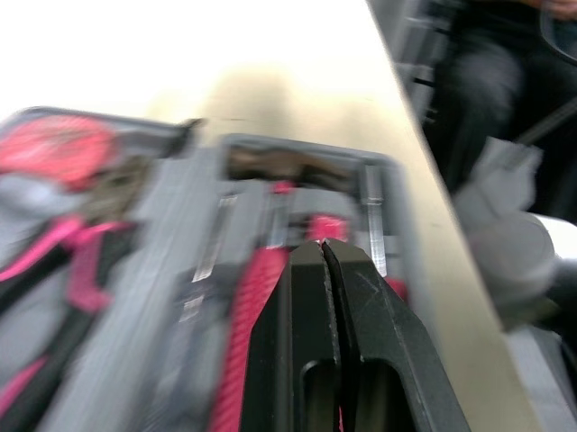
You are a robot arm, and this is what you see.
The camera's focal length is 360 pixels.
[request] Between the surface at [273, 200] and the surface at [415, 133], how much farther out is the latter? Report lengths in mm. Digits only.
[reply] 108
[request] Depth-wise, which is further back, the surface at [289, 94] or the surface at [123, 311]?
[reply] surface at [289, 94]
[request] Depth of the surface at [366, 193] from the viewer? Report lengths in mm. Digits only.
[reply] 198
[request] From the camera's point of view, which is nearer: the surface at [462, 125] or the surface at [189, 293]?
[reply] surface at [189, 293]
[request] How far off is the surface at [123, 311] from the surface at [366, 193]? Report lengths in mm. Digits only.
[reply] 133
